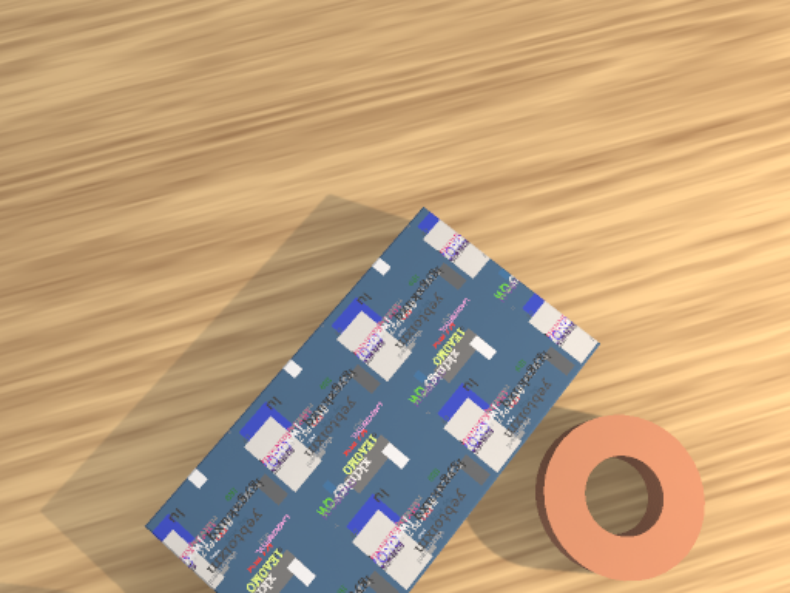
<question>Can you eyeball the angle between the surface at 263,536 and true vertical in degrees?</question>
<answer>90</answer>
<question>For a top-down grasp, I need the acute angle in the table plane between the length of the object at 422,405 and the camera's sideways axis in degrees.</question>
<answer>50</answer>
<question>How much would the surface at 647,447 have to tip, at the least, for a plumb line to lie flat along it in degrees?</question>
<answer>90</answer>
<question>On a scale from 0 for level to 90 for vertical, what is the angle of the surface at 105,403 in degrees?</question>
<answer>0</answer>
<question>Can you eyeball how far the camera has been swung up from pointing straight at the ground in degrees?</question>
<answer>14</answer>
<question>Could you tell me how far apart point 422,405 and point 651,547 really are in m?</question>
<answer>0.11</answer>
